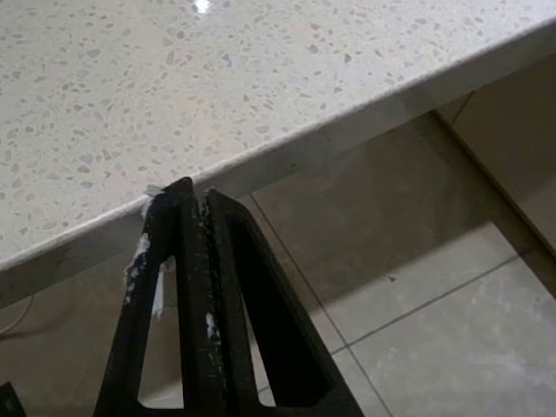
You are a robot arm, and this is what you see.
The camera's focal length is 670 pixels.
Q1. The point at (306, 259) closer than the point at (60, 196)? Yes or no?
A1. no

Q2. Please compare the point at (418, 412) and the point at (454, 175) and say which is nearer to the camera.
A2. the point at (418, 412)

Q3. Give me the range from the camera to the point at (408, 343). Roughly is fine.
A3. 115 cm

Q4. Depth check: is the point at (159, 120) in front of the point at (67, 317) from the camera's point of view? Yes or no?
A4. yes

